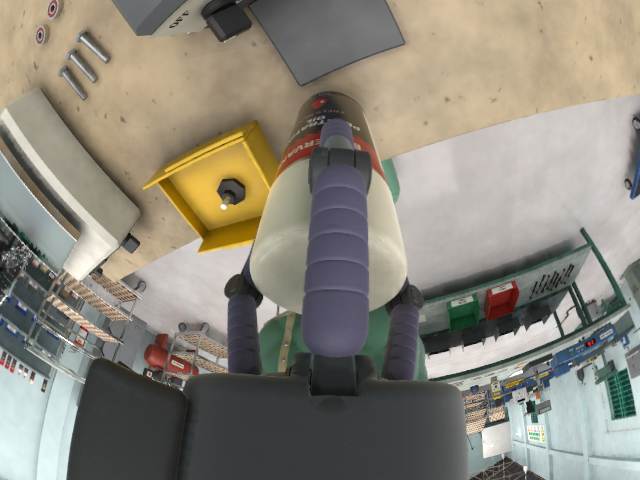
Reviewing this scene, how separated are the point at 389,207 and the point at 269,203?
0.160ft

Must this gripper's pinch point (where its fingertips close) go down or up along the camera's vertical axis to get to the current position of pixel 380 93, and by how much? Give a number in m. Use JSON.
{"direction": "up", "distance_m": 0.131}

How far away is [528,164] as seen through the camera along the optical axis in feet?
3.48

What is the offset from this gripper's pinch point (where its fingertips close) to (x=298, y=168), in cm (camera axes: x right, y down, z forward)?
(-1.4, -1.4, -2.7)

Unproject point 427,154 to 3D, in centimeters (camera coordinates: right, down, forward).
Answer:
(53.7, -42.7, 112.5)

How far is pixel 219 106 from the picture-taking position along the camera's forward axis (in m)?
0.23

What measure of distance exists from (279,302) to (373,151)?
0.09 meters

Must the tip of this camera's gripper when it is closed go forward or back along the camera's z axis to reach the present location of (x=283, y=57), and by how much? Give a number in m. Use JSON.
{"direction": "forward", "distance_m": 0.056}

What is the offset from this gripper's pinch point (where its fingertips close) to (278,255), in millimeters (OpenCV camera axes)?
(-19, 21, -45)

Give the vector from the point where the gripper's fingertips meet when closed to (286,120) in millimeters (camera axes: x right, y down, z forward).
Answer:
(-41, -112, 115)

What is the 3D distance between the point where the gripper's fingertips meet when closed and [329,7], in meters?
0.18

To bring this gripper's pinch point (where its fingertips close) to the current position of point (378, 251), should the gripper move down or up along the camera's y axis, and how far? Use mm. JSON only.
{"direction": "down", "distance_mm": 20}

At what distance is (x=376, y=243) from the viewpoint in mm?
79

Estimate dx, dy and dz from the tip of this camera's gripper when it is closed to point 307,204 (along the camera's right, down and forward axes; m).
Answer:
(-0.010, 0.004, -0.046)

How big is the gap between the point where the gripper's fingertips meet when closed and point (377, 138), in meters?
0.17

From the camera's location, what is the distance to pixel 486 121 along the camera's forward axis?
22.0 cm

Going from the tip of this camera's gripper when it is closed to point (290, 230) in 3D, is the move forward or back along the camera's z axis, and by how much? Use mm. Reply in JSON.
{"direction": "back", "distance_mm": 51}

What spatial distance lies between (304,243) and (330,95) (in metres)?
0.16

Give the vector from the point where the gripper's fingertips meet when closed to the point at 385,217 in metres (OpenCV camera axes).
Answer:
(0.018, 0.008, -0.042)

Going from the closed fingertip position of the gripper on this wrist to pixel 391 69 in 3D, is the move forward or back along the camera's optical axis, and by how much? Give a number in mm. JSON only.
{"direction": "forward", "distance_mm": 68}
